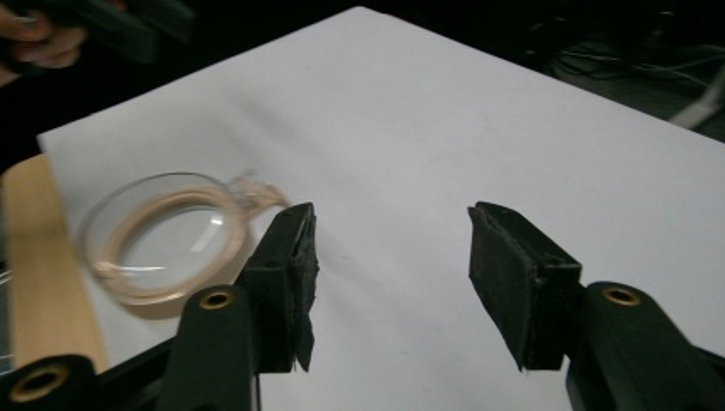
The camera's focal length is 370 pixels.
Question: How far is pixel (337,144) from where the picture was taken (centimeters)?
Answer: 38.5 centimeters or so.

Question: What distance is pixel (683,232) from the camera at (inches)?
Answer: The depth is 10.9 inches.

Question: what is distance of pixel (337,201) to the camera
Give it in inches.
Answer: 13.1 inches from the camera.

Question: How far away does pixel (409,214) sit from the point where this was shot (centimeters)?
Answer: It's 31.4 centimeters away.

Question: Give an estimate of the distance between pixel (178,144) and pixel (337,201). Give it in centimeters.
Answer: That's roughly 20.7 centimeters.

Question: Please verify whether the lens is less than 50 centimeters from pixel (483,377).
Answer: Yes

